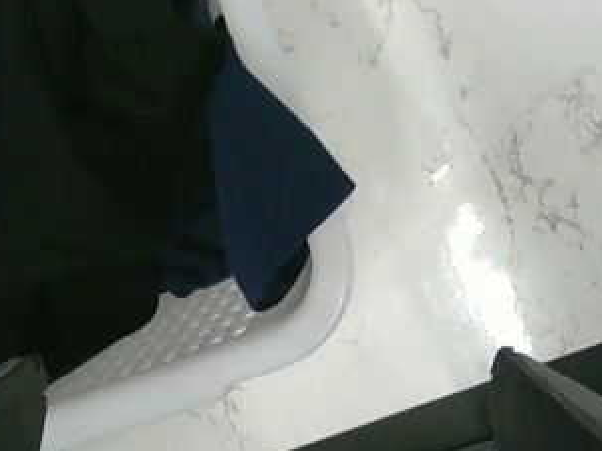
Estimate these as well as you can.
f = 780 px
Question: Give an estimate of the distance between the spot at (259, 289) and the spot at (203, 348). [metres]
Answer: 0.034 m

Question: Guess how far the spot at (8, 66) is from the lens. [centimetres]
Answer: 29.7 cm

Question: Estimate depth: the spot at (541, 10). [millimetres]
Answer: 325 mm

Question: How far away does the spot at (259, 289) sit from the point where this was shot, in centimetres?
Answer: 26.5 cm

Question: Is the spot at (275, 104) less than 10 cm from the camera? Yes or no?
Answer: No

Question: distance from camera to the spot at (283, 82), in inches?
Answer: 9.9 in

